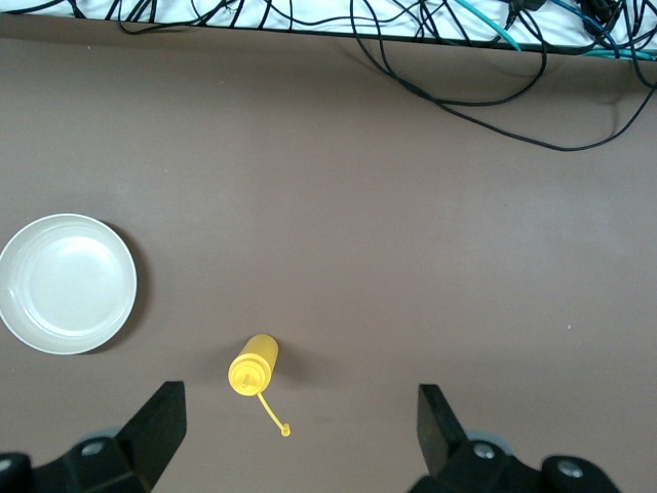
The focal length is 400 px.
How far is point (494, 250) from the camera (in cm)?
60.0
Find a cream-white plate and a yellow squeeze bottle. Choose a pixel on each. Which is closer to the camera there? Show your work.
Cream-white plate: pixel (67, 267), depth ≈ 57.6 cm
Yellow squeeze bottle: pixel (252, 369), depth ≈ 43.9 cm
Comparison: 43.9 < 57.6
Closer to the camera: yellow squeeze bottle
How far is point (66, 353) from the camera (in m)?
0.554
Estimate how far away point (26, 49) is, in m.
0.591
